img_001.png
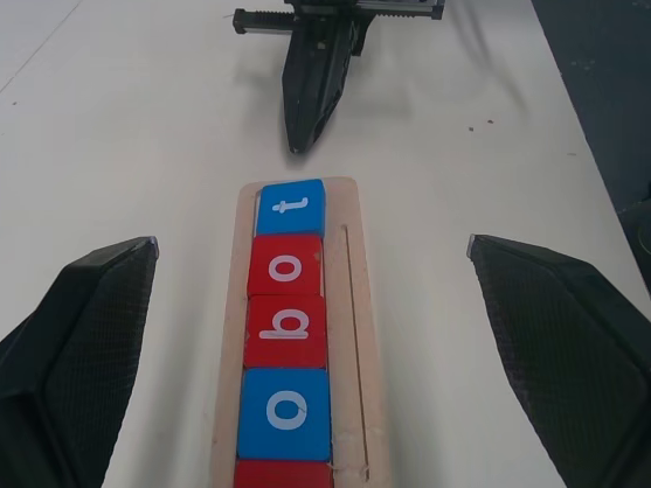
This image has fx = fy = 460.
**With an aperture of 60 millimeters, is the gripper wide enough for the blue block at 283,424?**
yep

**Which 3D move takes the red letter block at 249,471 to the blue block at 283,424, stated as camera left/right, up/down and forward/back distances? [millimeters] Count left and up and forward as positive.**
-9, +10, +7

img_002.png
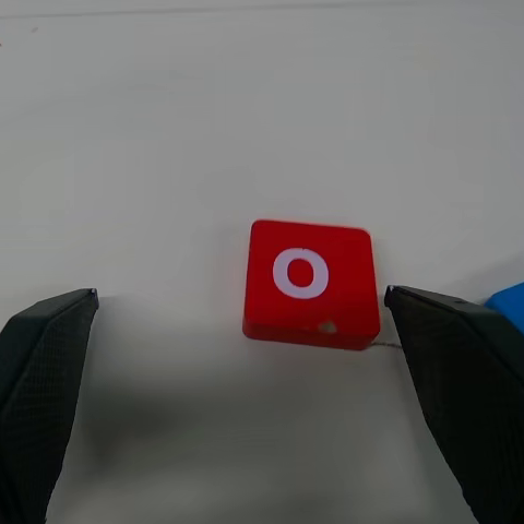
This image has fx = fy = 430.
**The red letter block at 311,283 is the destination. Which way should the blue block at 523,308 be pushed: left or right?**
left

